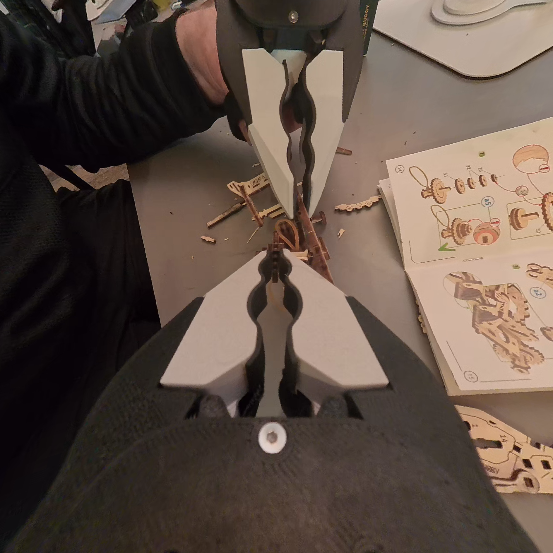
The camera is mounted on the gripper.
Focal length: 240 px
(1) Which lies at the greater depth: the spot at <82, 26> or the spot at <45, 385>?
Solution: Looks like the spot at <82, 26>.
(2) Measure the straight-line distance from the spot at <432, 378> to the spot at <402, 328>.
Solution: approx 11.6 centimeters
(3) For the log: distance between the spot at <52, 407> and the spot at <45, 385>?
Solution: It's about 3.0 centimeters.
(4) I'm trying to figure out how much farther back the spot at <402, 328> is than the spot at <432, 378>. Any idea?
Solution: Looks like 10.5 centimeters.
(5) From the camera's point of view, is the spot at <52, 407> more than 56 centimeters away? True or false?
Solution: false
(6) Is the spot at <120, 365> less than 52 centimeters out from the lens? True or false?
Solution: true
